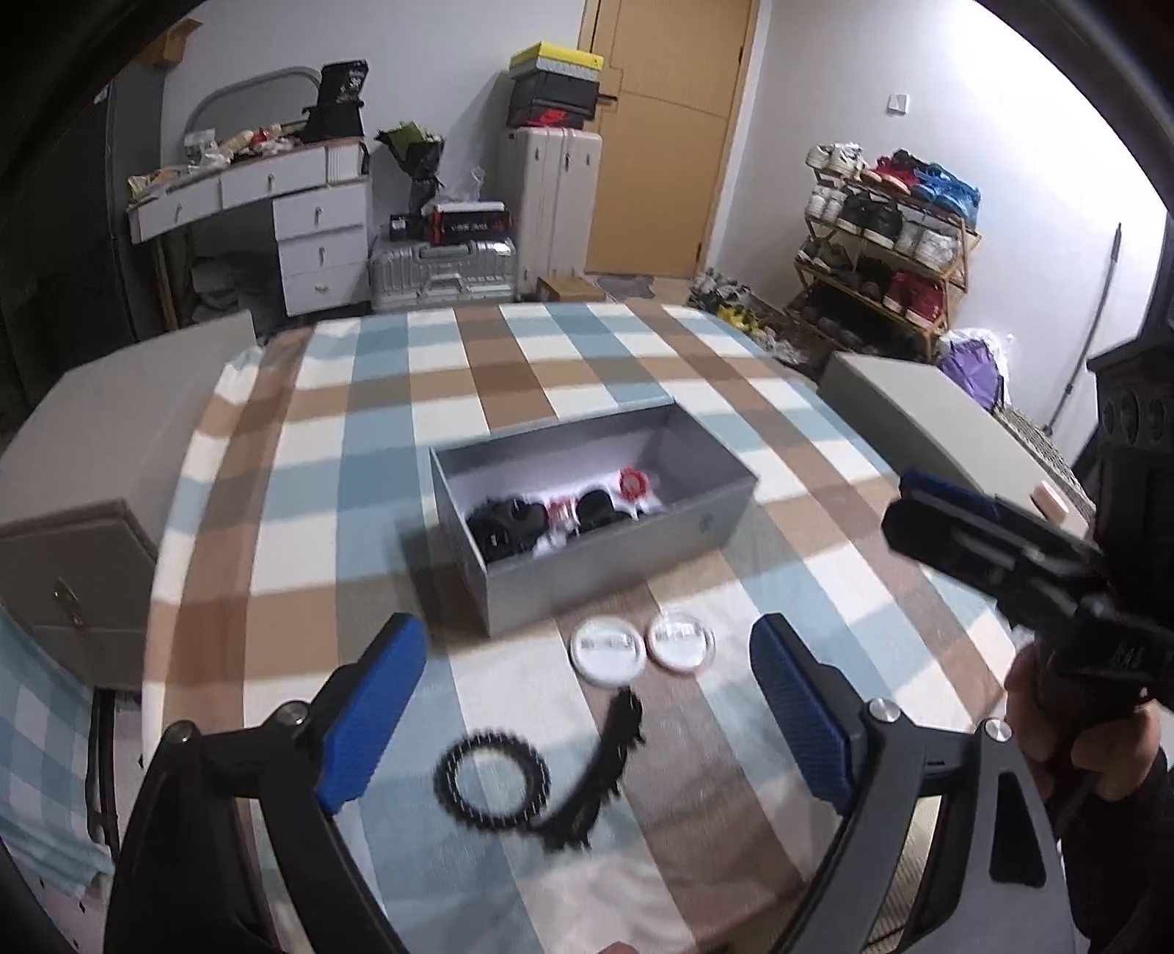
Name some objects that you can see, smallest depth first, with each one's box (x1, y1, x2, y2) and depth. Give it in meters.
1. black beaded bracelet: [434, 732, 550, 831], 0.185 m
2. gray storage box: [431, 403, 756, 636], 0.318 m
3. red sneaker: [906, 278, 944, 329], 1.035 m
4. red sneaker: [883, 271, 915, 315], 1.120 m
5. silver suitcase: [369, 238, 517, 312], 1.184 m

